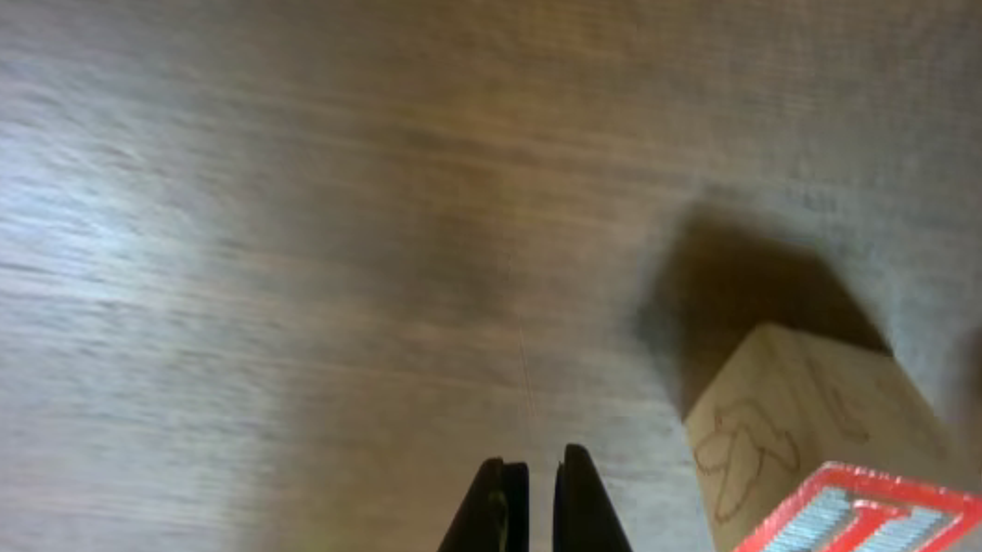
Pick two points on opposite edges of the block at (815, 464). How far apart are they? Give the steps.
Real size ≈ 4.3 cm
Endpoints: (715, 542), (913, 389)
Size in the image = √((913 - 715)² + (542 - 389)²) = 250 px
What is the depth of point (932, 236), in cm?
9.6
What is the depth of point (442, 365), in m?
0.116
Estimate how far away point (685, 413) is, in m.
0.121
